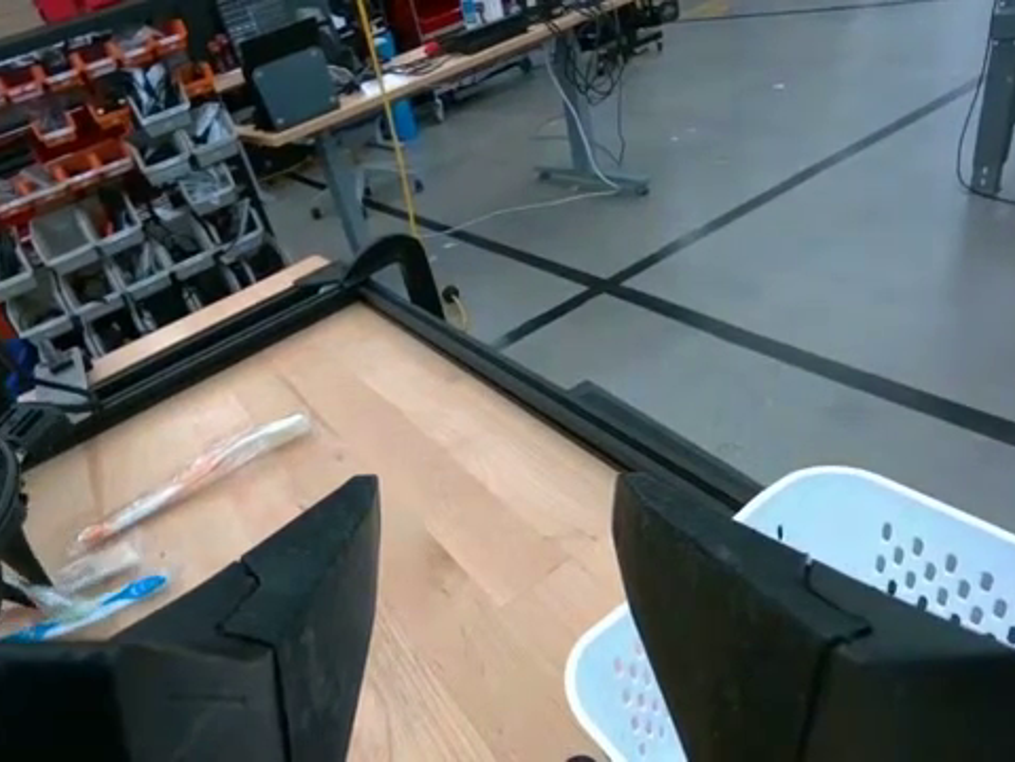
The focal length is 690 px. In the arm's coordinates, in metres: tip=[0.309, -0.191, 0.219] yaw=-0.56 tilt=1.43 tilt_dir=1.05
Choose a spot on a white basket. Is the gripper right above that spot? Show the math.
White basket: at (958, 568)
Going straight down, the gripper lands: below the picture
Error right in the picture ≈ 0.140 m
Error up in the picture ≈ 0.087 m
Picture right, in the arm's axes = (cos(yaw), sin(yaw)) = (cos(-0.56), sin(-0.56)) = (0.847, -0.531)
Picture up, in the arm's axes = (-sin(yaw), cos(yaw)) = (0.531, 0.847)
Move = error right × picture right + error up × picture up = 0.140 × (0.847, -0.531) + 0.087 × (0.531, 0.847) = (0.165, -0.001) m
Goal = tip + move = (0.309, -0.191) + (0.165, -0.001) = (0.474, -0.192) m
Distance to move = √(0.165² + (-0.001)²) = 0.165 m
Lined up (within 0.02 m)? 0.165 ≥ 0.02, so no
